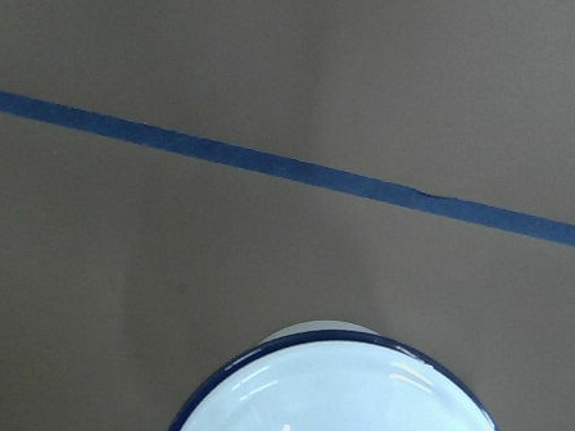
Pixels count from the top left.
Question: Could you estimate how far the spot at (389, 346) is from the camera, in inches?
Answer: 7 inches.

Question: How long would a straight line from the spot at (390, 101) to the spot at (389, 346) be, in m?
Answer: I'd say 0.14 meters.

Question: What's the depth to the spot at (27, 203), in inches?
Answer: Maybe 11 inches.

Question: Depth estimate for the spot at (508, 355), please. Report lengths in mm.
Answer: 271 millimeters, roughly.

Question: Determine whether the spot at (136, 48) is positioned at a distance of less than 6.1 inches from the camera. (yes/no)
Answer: No

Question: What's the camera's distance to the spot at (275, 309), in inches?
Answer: Looks like 11 inches.

